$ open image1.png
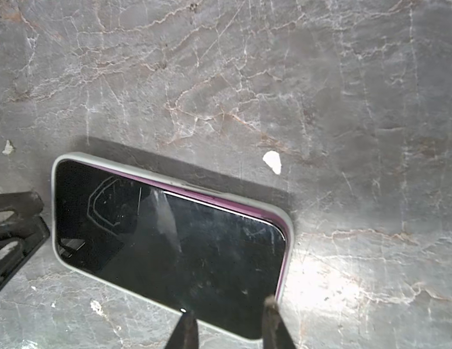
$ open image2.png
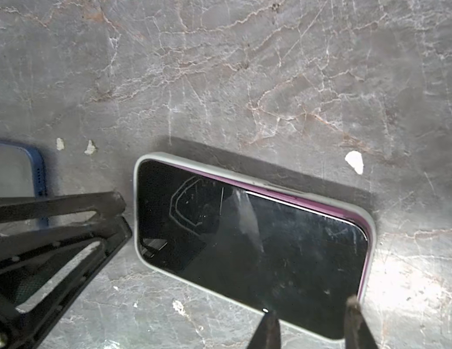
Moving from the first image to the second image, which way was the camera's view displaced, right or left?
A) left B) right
A
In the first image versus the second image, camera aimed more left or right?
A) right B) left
A
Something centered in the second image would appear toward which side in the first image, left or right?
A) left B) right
A
